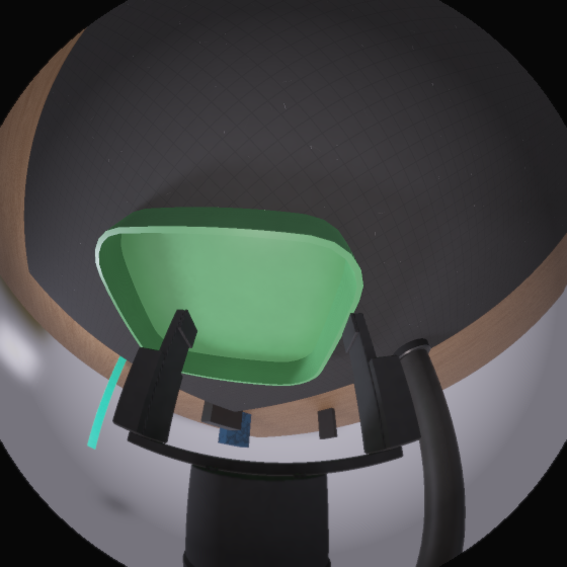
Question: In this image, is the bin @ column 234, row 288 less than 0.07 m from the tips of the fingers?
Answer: nope

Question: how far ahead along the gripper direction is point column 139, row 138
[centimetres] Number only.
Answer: 11.2

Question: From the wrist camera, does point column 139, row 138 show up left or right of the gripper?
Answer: left

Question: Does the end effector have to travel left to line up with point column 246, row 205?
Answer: yep

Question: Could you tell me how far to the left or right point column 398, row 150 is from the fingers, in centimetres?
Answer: right by 12.2

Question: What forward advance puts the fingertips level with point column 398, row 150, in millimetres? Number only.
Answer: 111

